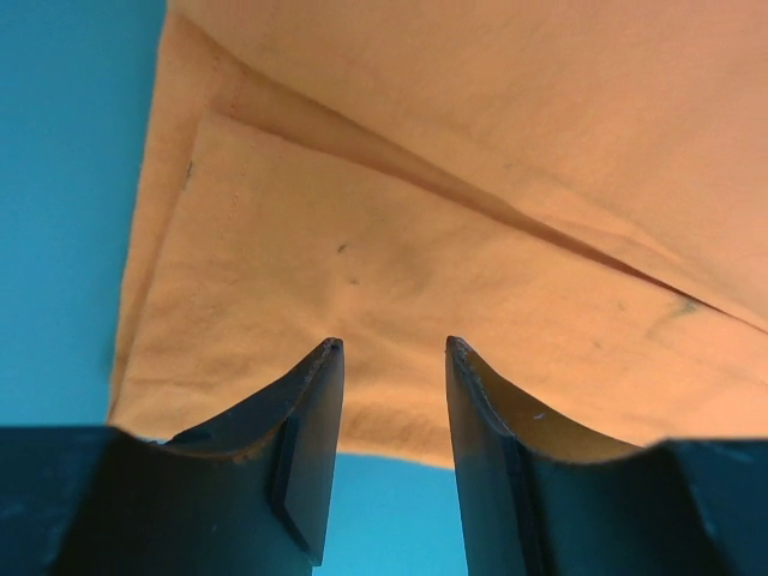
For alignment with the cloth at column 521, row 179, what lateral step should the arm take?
right: 4.2 cm
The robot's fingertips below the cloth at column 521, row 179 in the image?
yes
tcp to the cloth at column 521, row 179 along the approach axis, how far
4.5 cm
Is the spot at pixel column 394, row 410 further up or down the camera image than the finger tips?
down
